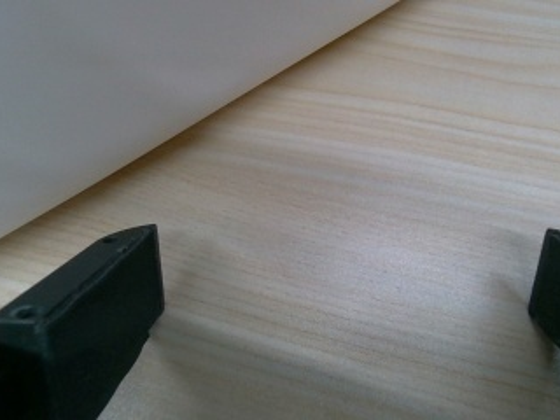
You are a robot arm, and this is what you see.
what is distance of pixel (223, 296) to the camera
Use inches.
4.7 inches
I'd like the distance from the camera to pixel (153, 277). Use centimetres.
8.7 centimetres
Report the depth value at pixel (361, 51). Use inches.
6.0 inches
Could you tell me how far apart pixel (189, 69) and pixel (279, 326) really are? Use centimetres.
8.7 centimetres
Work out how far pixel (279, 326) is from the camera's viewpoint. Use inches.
4.5 inches
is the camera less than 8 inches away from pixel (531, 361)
yes
